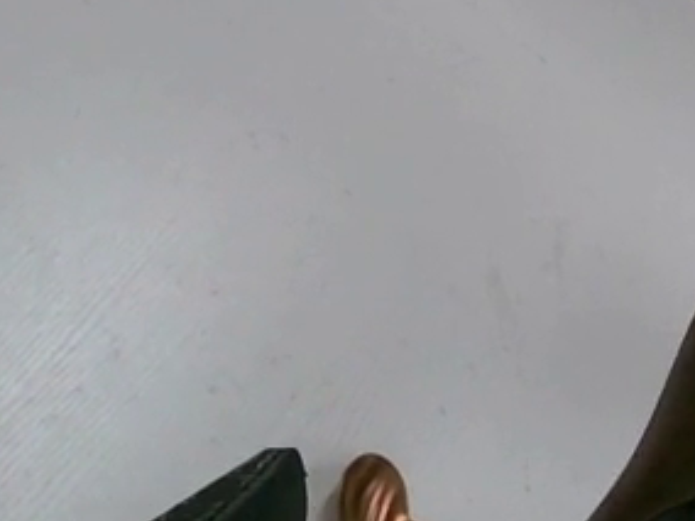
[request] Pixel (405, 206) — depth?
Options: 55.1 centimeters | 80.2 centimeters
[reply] 55.1 centimeters
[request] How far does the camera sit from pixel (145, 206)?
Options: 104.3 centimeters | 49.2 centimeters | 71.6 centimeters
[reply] 49.2 centimeters
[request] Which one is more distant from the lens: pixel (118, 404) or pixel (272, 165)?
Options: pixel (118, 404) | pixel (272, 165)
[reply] pixel (272, 165)
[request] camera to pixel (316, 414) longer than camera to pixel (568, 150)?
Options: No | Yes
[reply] No
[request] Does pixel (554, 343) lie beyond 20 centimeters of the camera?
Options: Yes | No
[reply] Yes
